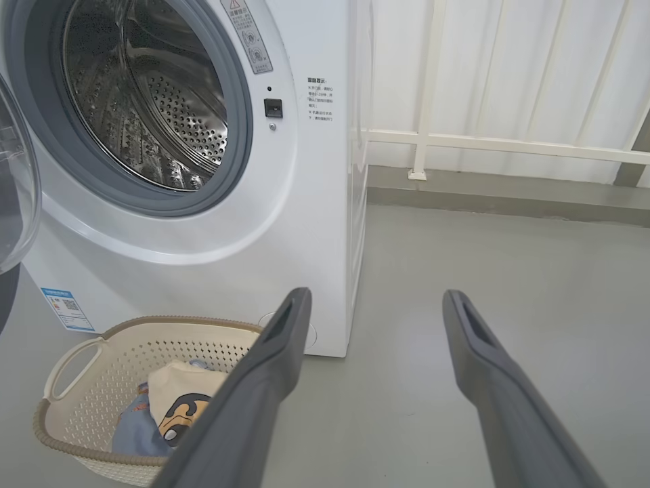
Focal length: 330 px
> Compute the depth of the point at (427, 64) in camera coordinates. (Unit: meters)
Approximately 1.004 m.
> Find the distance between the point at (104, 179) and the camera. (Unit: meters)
Approximately 0.529 m.
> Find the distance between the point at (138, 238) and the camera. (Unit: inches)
Approximately 22.1 in.
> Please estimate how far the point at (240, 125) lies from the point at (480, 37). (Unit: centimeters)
Approximately 95.6 cm.
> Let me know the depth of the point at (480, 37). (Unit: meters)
Approximately 0.988 m.
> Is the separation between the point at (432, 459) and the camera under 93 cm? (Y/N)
Y.
